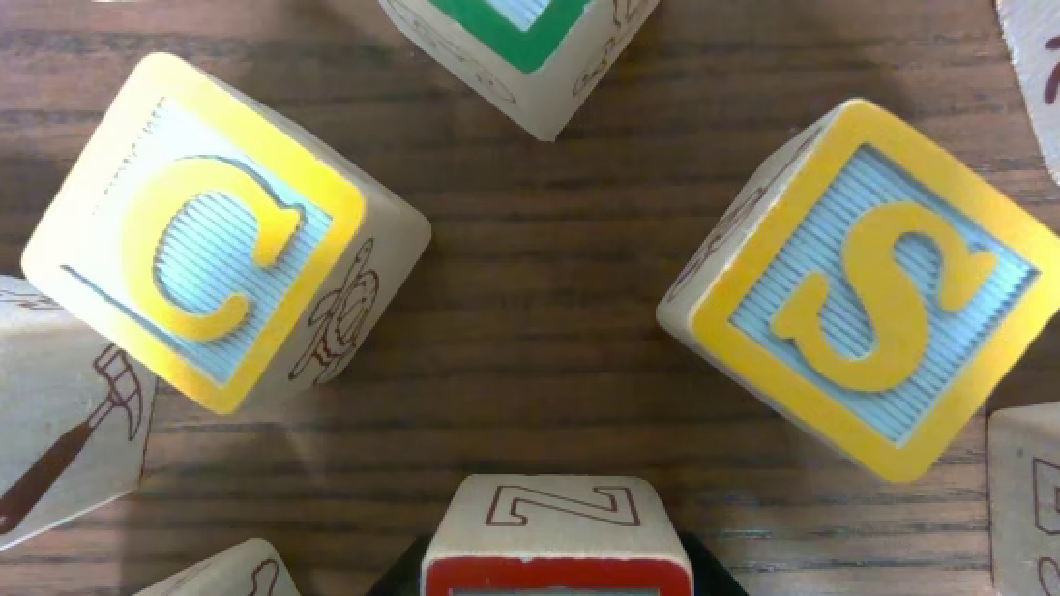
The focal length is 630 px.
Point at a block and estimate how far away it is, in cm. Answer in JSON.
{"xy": [873, 287], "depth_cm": 6.4}
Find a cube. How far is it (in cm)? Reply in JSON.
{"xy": [559, 579], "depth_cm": 6.9}
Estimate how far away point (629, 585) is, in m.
0.069
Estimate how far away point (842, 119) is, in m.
0.063
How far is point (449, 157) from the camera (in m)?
0.095
